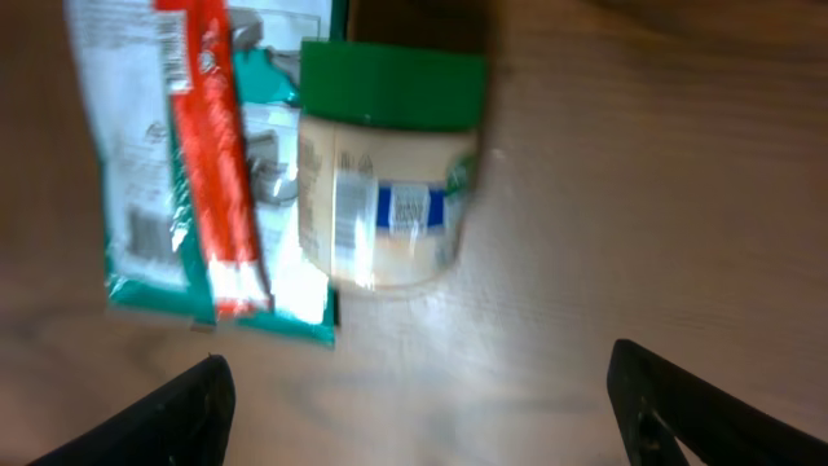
Reply with right or left: which side of the red snack packet is the white barcode label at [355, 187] on in the image?
right
Image-space vertical direction needed to move the red snack packet onto the white barcode label: up or down?
down
Is a 2 centimeters forward movement of the gripper going to overshoot the white barcode label with the fingertips?
nope
